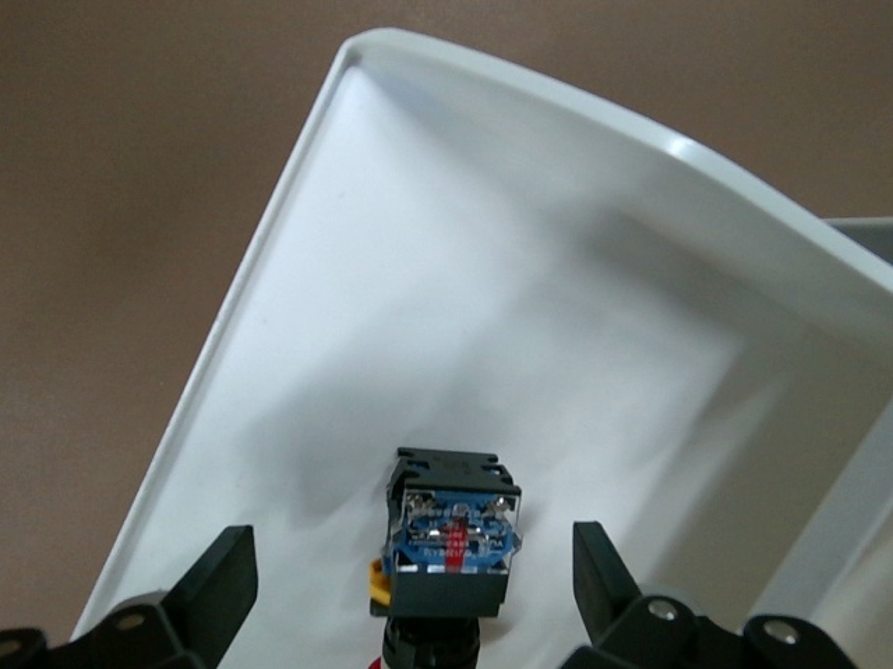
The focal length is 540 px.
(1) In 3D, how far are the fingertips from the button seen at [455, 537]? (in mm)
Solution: about 17mm
